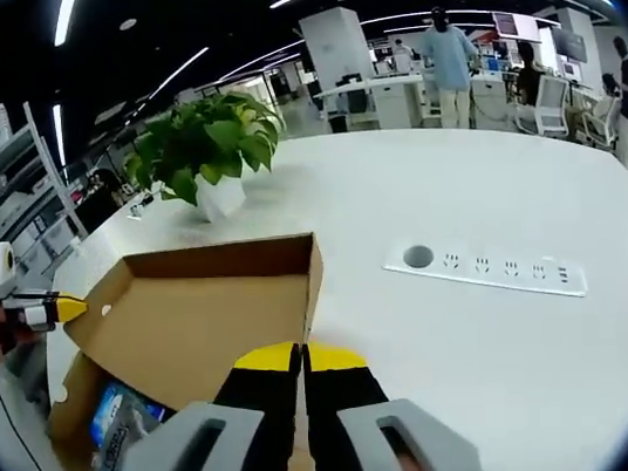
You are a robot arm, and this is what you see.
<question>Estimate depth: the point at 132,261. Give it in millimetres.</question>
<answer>281 millimeters</answer>
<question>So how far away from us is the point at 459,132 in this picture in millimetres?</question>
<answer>600 millimeters</answer>
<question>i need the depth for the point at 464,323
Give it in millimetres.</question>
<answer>207 millimeters</answer>
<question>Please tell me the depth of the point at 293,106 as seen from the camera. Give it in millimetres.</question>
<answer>4671 millimeters</answer>
